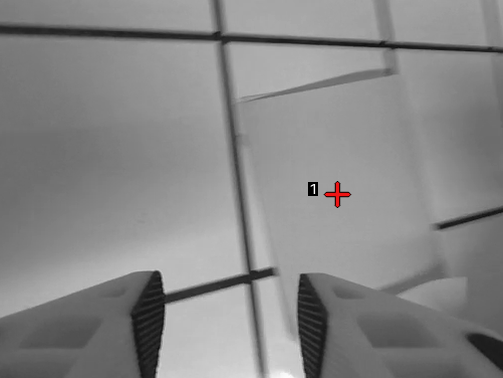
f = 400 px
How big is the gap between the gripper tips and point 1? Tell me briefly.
About 10.6 centimeters.
